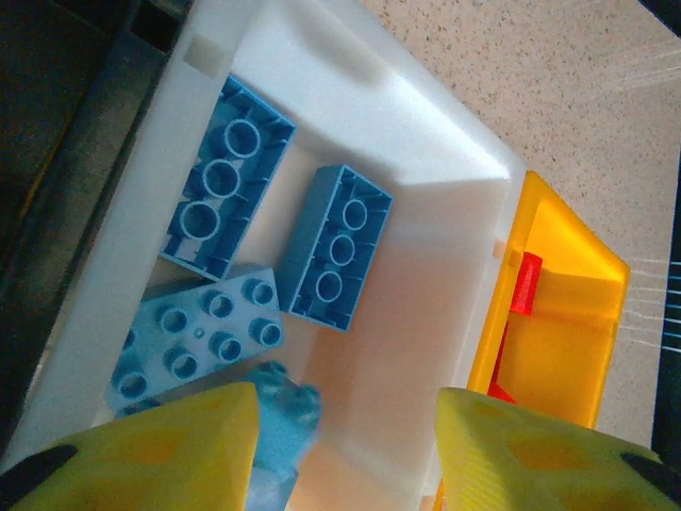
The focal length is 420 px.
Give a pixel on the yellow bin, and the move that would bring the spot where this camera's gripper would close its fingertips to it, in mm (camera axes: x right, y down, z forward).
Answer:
[553, 319], offset (121, 3, 143)

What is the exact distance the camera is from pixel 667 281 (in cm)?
50.4

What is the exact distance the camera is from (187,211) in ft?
0.443

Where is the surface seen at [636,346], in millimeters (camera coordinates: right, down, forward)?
(333, 103, 460)

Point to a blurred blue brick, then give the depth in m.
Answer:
(279, 419), 0.146 m

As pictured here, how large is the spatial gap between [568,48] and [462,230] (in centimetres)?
25.6

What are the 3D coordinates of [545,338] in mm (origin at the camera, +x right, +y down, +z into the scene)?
(118, 48, 237)

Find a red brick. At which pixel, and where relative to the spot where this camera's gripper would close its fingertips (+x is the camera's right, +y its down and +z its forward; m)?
[527,282], offset (0.097, -0.020, 0.124)

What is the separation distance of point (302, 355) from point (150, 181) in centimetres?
13.1

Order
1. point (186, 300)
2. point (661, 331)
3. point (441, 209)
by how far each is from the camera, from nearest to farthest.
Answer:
1. point (186, 300)
2. point (441, 209)
3. point (661, 331)

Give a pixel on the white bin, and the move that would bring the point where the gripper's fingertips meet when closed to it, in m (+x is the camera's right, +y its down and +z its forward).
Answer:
(350, 85), offset (0.002, -0.084, 0.027)

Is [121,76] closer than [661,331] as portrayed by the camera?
Yes

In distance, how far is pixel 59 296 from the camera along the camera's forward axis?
71 mm

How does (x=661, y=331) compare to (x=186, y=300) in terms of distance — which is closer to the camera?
(x=186, y=300)

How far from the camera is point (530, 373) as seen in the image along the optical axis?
0.237 meters

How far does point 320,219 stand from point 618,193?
14.15 inches

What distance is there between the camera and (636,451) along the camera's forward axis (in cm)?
6.3

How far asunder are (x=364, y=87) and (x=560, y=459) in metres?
0.102

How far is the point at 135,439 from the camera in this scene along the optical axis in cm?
6.7

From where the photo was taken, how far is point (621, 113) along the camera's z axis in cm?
38.1

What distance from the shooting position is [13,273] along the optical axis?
68mm
